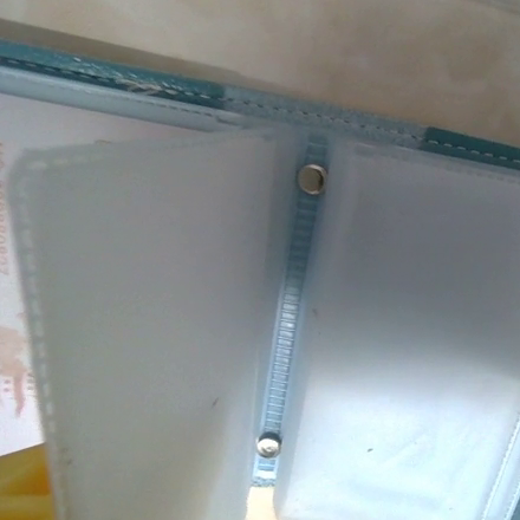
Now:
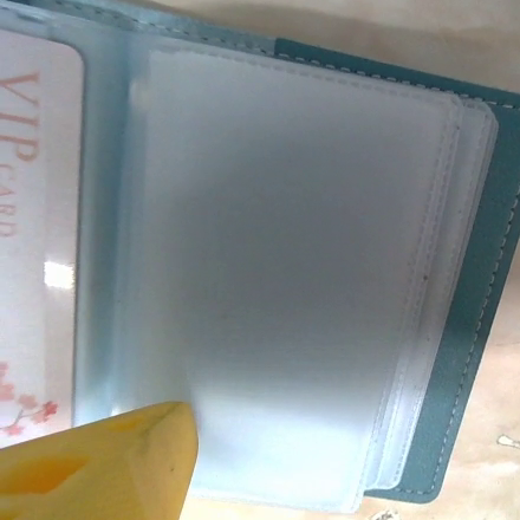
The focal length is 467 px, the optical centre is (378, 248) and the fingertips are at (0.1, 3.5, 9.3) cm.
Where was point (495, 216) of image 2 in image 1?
out of view
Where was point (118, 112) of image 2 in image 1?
[295, 194]
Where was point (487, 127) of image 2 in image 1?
out of view
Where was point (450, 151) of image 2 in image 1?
out of view
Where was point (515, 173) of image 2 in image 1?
out of view
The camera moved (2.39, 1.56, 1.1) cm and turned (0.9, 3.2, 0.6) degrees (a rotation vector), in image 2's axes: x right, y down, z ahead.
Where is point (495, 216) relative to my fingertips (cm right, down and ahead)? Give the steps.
In image 1: out of view, so can't triangulate
Depth ~ 10.3 cm
Right of the camera = (x - centre x) * depth / focal length = (495 - 378) * 10.3 / 467 = 2.6 cm
Down from the camera = (y - centre y) * depth / focal length = (216 - 248) * 10.3 / 467 = -0.7 cm
From the fingertips = (right, down, depth) - fingertips = (2.6, -0.7, 10.3) - (0.1, 3.5, 9.3) = (2.5, -4.2, 1.0) cm
Would the fingertips close on that exact spot? no
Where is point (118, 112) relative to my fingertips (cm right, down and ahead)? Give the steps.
In image 1: (295, 194)
Lens distortion: small
With the camera's turn undone = (295, 194) rotated by (-0.9, -3.2, -0.6) degrees = (267, 202)
Parallax in x = 267 - 118 = 149 px
Pixels from centre = 267 - 378 = -111 px
Depth = (focal length * move right - pixels from centre * move ahead) / parallax = (467 * 2.39 - (-111) * 1.1) / 149 = (1116.13 - (-122.1)) / 149 = 1238.23 / 149 = 8.3 cm
Right of the camera = (x - centre x) * depth / focal length = (118 - 378) * 8.3 / 467 = -4.6 cm
Down from the camera = (y - centre y) * depth / focal length = (112 - 248) * 8.3 / 467 = -2.4 cm
From the fingertips = (right, down, depth) - fingertips = (-4.6, -2.4, 8.3) - (0.1, 3.5, 9.3) = (-4.7, -5.9, -1.0) cm
Would the fingertips close on that exact spot? no
